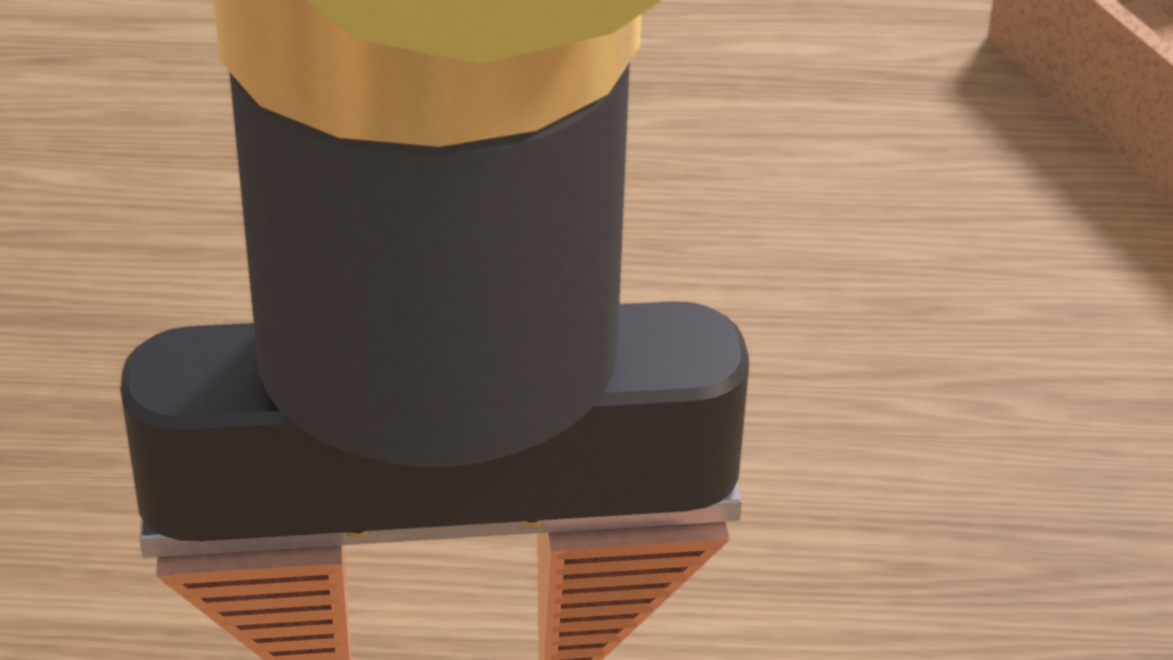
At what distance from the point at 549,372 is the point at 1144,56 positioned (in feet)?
2.66

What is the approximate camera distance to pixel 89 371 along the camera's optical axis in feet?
3.35

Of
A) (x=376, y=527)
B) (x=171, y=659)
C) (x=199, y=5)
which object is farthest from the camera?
(x=199, y=5)

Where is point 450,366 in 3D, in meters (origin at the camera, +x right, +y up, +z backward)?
(-0.023, -0.006, -0.357)

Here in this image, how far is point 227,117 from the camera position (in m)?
1.18

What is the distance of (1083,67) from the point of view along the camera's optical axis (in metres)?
1.16

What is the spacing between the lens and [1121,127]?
114.3 cm

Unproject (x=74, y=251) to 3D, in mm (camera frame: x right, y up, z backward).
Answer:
(-266, 41, -1091)

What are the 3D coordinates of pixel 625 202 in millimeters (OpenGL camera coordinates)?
(21, 68, -1122)

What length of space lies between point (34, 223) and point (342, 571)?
74.7cm

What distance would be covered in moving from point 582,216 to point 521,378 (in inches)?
1.24

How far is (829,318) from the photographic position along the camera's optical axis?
105.1 cm

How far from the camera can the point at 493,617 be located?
2.970ft

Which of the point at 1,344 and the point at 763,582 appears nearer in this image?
the point at 763,582

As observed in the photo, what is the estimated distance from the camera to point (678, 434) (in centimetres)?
39.9

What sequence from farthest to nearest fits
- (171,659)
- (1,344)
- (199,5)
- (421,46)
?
(199,5) → (1,344) → (171,659) → (421,46)

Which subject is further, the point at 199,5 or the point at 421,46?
the point at 199,5

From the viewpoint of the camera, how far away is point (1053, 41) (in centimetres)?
117.9

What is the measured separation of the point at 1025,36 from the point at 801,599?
0.44 metres

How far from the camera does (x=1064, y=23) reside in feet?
3.82

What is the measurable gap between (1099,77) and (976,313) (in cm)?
18.2

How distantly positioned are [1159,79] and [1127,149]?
5.6cm

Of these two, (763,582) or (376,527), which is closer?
(376,527)
